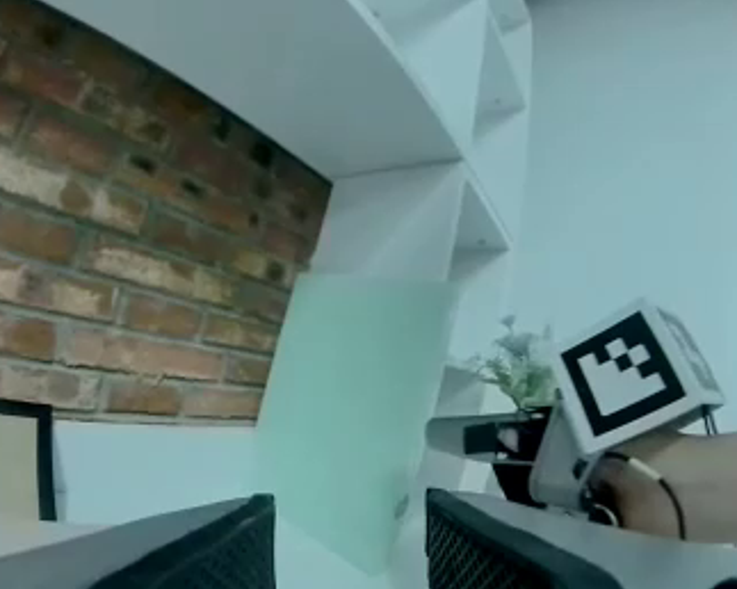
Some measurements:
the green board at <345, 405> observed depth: 381 mm
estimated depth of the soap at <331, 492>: Soap not visible
